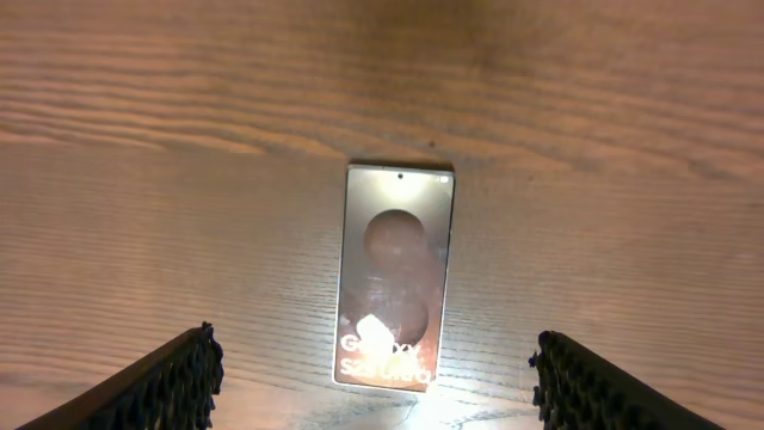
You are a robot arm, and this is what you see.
max dimension of the phone: 0.161 metres
the phone grasp width: 0.075 metres
camera range to the phone: 0.275 metres
